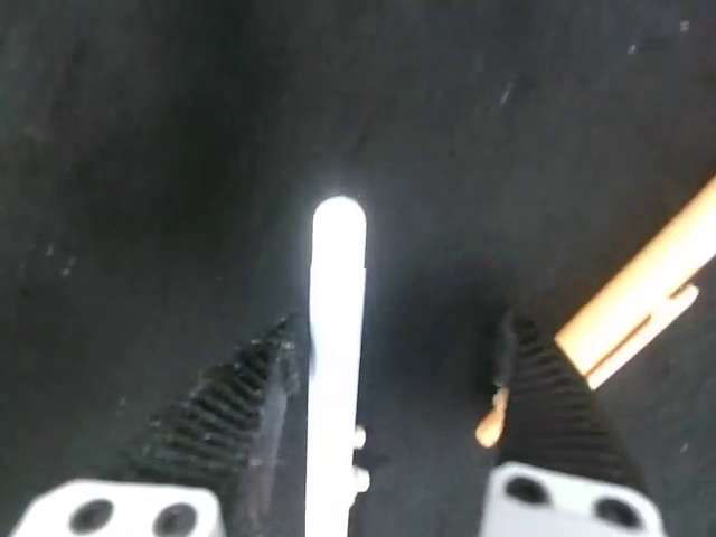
Operator: Camera distance of the white pen at <337, 358>? Measure in cm. Just the number.
Robot: 11.8
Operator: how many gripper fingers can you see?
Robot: there are two gripper fingers.
Operator: what depth is the orange pen at <638, 291> at
Measure in cm. Just the number.
Robot: 11.4
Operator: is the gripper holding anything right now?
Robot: no, its jaws are open
Operator: Would you say point <184, 91> or point <367, 511> is farther from the camera?
Robot: point <367, 511>
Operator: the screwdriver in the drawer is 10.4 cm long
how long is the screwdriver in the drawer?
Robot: 10.4 cm
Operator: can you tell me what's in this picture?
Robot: a white pen lies between the open black ribbed fingers of a gripper on a dark surface, with an orange pen off to the right.
